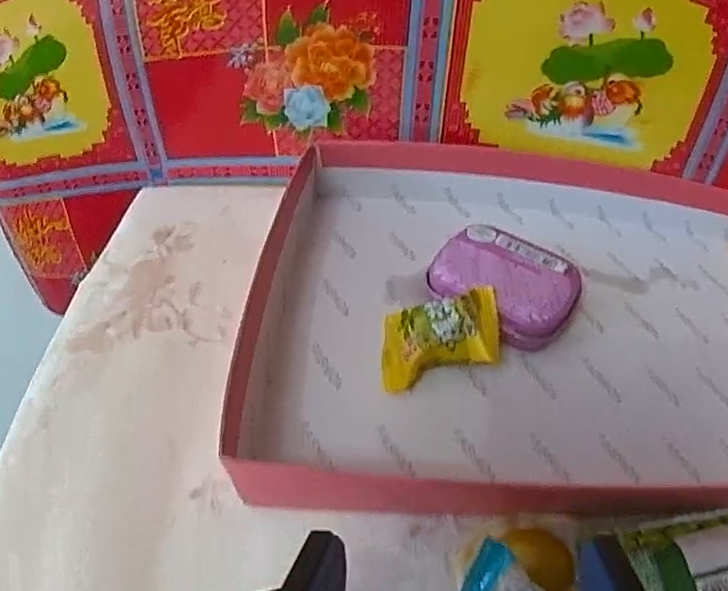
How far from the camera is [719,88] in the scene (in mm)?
211

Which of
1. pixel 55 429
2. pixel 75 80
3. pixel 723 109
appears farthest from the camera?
pixel 75 80

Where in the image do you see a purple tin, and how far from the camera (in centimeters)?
(504, 287), 20.7 centimeters

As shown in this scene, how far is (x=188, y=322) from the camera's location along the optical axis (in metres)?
0.22

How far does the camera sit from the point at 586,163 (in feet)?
0.83

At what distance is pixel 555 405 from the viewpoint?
0.19 m

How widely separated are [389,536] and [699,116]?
0.23m

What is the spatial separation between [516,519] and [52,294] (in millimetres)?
364

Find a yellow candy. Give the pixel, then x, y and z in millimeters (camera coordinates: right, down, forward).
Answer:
(442,336), at (27, 14, 189)

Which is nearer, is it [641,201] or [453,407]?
[453,407]

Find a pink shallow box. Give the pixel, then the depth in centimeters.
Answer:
(264,292), 20.0 centimeters

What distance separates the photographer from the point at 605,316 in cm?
22.1

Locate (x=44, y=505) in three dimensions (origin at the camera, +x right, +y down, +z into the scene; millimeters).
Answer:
(-117, 66, 163)

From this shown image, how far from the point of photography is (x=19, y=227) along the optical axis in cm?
32.8

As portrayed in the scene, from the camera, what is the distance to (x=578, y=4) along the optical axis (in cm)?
20.3

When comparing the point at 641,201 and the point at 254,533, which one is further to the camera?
the point at 641,201

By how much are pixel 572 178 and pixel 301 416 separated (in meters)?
0.18

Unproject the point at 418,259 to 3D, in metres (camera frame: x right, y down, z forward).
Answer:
(0.024, -0.016, 0.244)

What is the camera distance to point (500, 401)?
0.19 meters

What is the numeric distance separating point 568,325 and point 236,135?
0.19m
